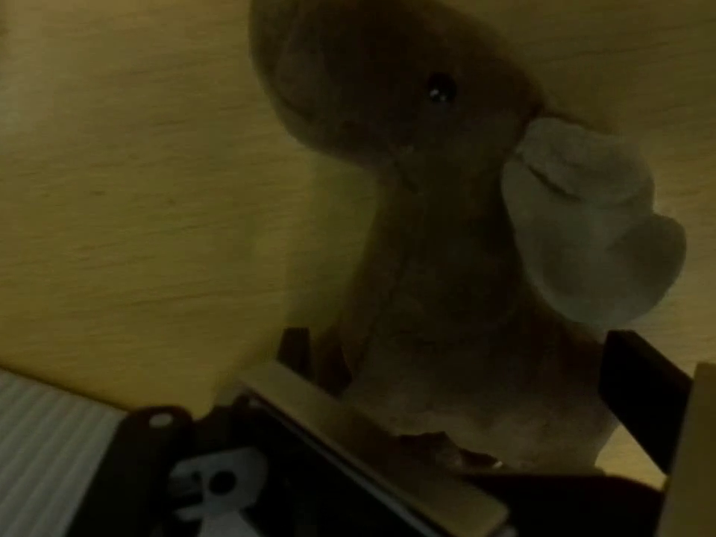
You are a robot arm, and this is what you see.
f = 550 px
1. If I'm looking through this camera, how far away is the point at (391, 386)?
Roughly 0.163m from the viewpoint.
2. If I'm looking through this camera, how far away is the point at (573, 215)?
Roughly 0.132m from the viewpoint.
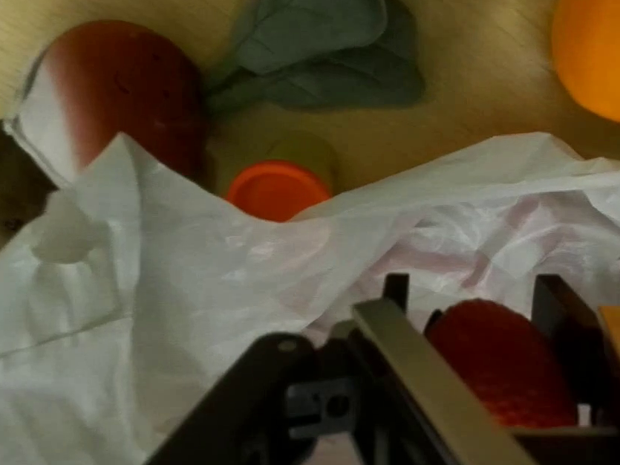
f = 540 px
3. If I'm looking through this camera, how far away is the orange-capped little container at pixel (278, 190)?
Roughly 0.250m from the viewpoint.
4. If I'm looking through this camera, how far away is the point at (408, 38)?
Roughly 0.245m from the viewpoint.
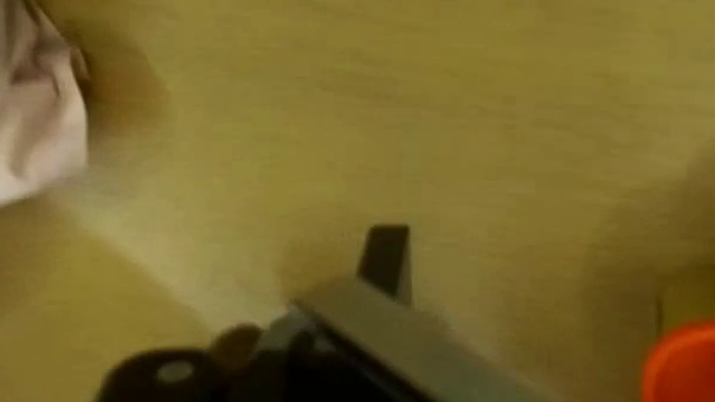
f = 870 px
5. If I'm looking through this camera, how far away is the orange lid at pixel (710, 376)?
Roughly 0.291m from the viewpoint.
6. If I'm looking through this camera, how far away is the point at (160, 267)?
Roughly 0.403m from the viewpoint.
